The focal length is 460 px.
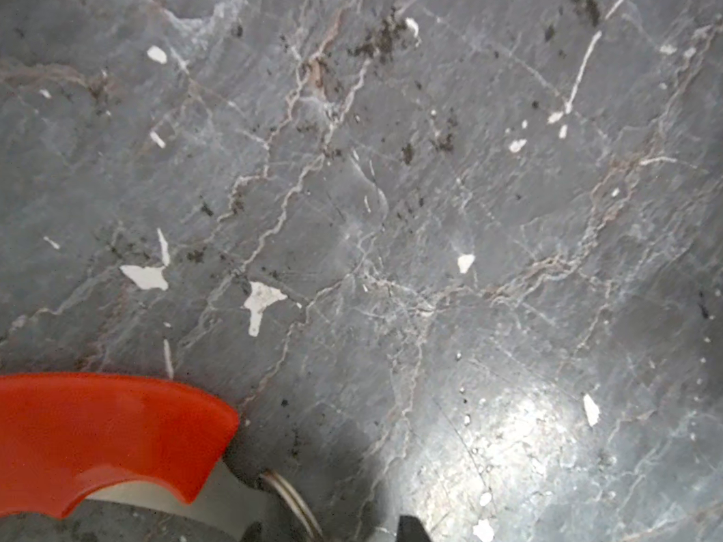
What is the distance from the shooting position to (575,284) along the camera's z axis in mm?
109

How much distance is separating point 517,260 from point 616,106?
0.039 metres

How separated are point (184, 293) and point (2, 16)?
0.062 meters

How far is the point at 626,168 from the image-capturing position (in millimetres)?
109

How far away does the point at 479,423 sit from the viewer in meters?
0.107

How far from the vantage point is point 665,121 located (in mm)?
110

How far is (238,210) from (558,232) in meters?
0.071

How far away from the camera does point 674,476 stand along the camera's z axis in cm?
11.5

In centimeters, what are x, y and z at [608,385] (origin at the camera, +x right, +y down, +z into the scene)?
(5.8, 2.5, 11.1)

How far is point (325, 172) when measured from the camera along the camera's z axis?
0.325ft

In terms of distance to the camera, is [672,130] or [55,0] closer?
[55,0]

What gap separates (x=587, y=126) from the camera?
108 mm

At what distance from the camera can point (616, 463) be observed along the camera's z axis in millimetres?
113

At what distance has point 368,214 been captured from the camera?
101 millimetres

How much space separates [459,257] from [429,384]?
0.028 metres

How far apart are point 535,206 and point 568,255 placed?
1.3 cm

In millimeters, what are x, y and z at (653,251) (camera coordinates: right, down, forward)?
(67, -4, 111)

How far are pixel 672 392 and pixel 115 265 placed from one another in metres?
0.131

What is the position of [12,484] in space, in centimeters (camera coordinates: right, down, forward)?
(-6.7, 3.8, 8.2)
